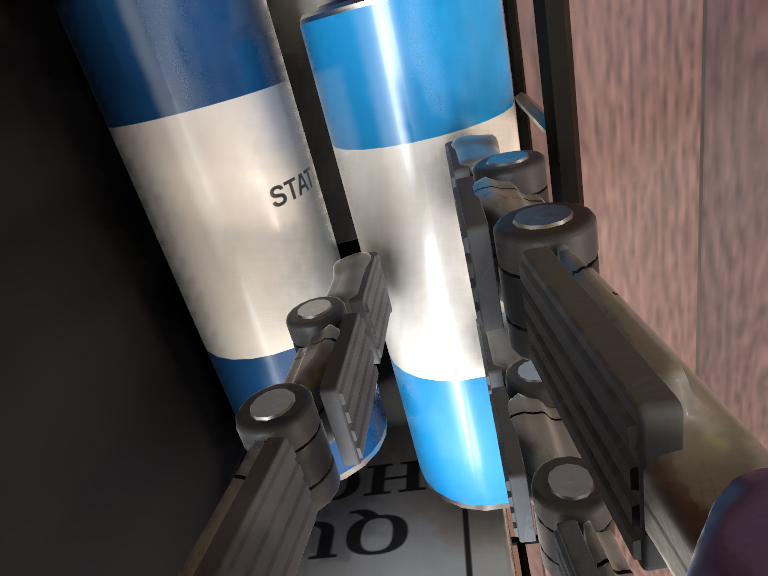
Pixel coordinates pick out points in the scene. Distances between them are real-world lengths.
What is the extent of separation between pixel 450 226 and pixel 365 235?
29mm

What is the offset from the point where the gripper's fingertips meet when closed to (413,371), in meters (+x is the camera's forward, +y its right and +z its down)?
(0.040, -0.001, 0.024)

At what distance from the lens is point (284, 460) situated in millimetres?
92

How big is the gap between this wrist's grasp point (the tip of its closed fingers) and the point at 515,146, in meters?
0.056

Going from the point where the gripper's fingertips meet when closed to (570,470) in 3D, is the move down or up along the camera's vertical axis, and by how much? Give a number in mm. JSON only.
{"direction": "down", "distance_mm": 31}

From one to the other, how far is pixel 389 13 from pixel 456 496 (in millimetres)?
165

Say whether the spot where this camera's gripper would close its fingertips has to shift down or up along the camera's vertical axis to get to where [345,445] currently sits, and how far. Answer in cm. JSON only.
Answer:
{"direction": "down", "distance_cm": 2.7}

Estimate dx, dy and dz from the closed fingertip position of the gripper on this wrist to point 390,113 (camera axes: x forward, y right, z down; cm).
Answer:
(-0.3, -0.9, -5.0)

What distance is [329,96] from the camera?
15.3cm

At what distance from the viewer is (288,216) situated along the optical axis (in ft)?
0.553

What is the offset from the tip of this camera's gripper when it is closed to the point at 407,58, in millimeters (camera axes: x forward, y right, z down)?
(-10, -5, -62)

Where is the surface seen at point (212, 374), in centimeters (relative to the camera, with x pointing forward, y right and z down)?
(23.6, -7.3, 3.7)

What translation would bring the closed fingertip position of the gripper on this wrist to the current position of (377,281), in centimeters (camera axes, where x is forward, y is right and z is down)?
(1.0, -1.3, -0.7)

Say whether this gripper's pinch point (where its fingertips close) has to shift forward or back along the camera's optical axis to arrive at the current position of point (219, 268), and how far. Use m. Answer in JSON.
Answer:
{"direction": "forward", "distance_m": 0.020}

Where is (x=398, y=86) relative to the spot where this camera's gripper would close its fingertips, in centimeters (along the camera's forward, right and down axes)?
(-0.7, -0.7, -5.6)

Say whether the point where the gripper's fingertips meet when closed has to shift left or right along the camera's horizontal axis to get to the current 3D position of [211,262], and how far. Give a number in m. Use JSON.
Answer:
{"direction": "left", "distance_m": 0.063}

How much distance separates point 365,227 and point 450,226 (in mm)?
28

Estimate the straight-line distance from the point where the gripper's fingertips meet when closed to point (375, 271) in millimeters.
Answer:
18

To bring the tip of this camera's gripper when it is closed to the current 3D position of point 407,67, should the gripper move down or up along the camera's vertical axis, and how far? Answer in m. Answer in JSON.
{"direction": "up", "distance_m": 0.060}

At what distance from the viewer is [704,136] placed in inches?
12.44
